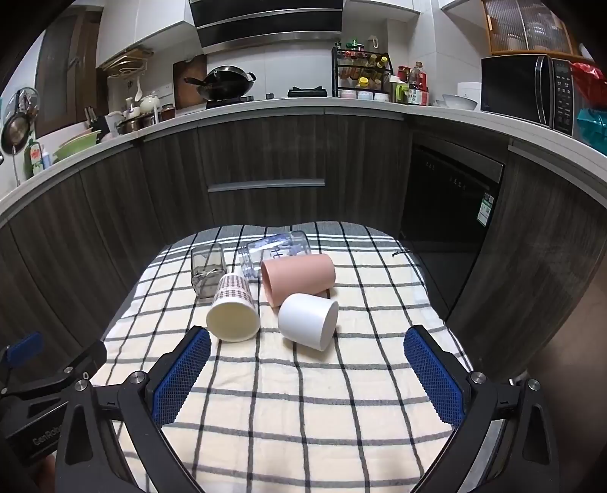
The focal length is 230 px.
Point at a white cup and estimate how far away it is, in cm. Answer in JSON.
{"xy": [306, 317], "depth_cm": 27.1}
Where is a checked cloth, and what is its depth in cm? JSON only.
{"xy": [275, 415], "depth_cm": 22.2}
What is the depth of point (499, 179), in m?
0.395
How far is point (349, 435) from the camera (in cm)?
19.9
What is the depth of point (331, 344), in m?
0.305
